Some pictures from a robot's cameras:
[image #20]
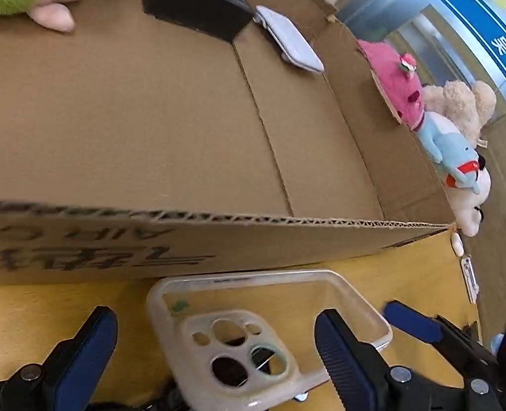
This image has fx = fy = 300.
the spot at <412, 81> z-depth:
41.1cm
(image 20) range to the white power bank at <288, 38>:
31.3cm
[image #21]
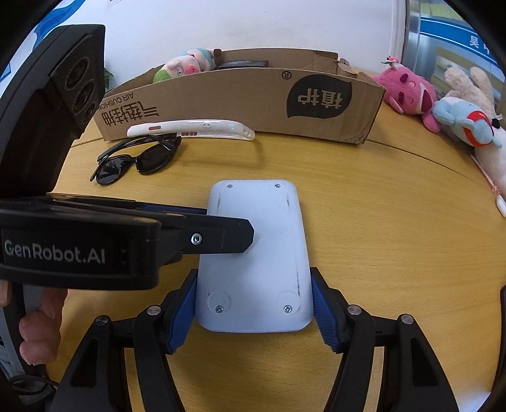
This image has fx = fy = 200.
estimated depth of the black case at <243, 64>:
32.2cm
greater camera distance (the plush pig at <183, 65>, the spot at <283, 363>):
the plush pig at <183, 65>
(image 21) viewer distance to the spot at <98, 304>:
11.0cm
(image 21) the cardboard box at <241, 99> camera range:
18.0cm
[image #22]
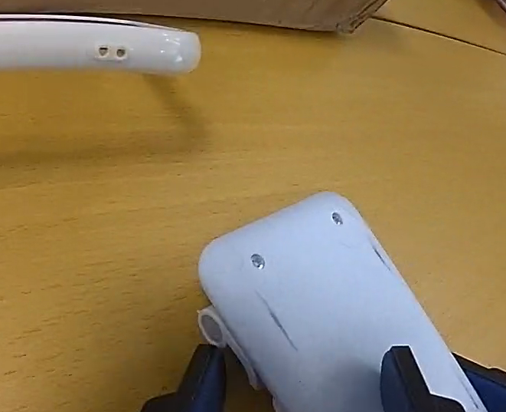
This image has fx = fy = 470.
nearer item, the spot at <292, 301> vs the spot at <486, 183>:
the spot at <292, 301>
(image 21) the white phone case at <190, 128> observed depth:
15.6cm
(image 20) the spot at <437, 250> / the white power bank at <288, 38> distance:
40.6cm
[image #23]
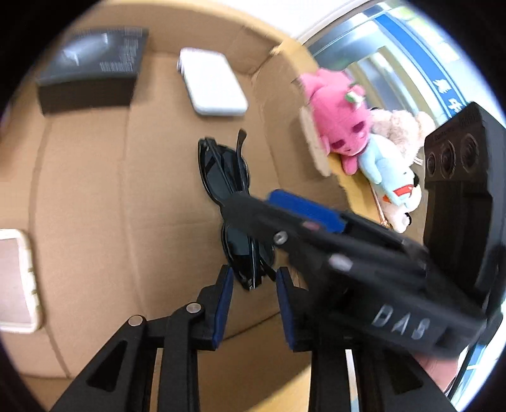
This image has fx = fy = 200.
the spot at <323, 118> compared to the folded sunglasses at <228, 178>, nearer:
the folded sunglasses at <228, 178>
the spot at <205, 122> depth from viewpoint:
18.1cm
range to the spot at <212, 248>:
16.0cm
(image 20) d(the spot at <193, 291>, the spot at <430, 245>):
42.8cm
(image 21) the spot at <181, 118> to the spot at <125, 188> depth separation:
2.8cm
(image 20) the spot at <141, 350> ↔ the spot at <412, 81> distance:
50.2cm
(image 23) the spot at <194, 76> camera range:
15.5cm
